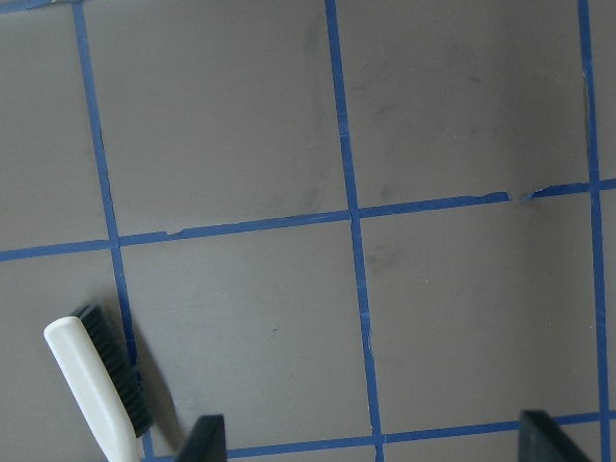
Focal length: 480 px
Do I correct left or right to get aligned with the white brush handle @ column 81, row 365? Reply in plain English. The lateral correction needed for the white brush handle @ column 81, row 365 is to the left.
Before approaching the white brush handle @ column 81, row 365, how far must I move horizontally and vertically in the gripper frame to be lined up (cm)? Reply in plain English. The alignment correction needed for the white brush handle @ column 81, row 365 in the tool frame is 24.7 cm to the left and 7.6 cm down.
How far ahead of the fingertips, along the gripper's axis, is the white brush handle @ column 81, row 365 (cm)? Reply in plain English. In the pointing direction, the distance still to close between the jaws and the white brush handle @ column 81, row 365 is 27.9 cm.
